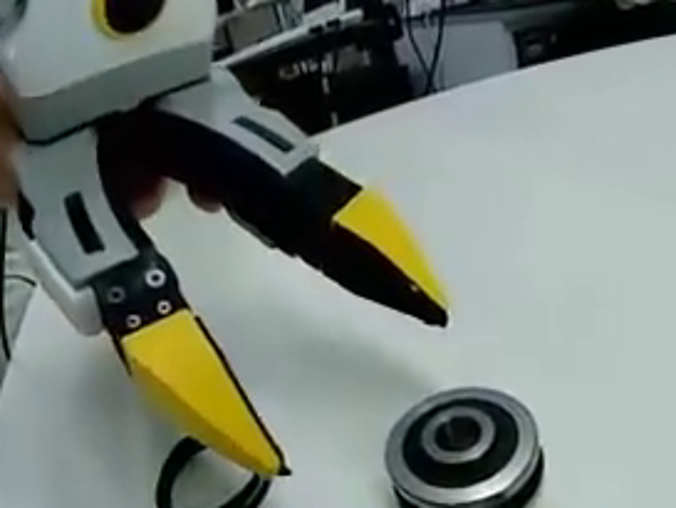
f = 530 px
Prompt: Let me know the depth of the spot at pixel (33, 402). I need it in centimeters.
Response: 25.3 centimetres

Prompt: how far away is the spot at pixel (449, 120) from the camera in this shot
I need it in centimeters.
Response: 48.6 centimetres

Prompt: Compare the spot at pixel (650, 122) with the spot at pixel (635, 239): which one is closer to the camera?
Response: the spot at pixel (635, 239)

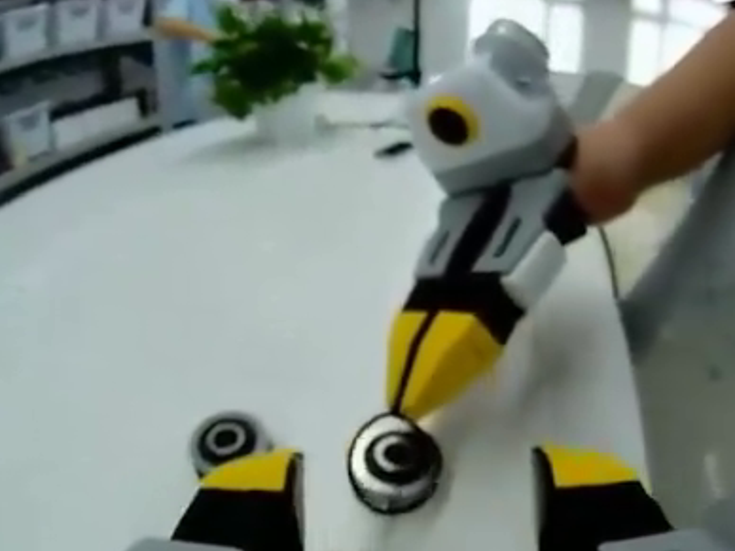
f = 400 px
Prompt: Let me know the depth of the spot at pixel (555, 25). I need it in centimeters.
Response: 380.4 centimetres

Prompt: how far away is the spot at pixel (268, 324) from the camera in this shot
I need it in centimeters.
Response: 28.7 centimetres

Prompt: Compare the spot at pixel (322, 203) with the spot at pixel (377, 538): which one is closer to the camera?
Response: the spot at pixel (377, 538)

